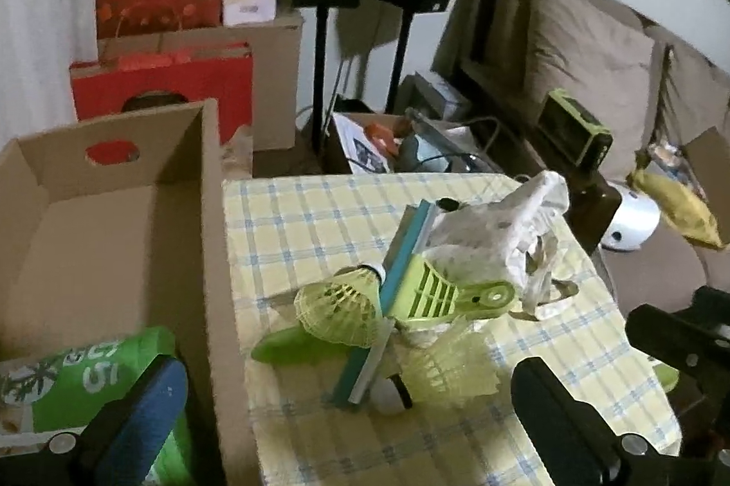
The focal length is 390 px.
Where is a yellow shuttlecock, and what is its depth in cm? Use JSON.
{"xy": [338, 309], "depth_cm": 26.9}
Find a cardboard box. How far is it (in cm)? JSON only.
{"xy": [63, 251], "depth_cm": 28.9}
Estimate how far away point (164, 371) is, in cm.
9.0
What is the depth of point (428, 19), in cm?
92.9
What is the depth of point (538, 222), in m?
0.32
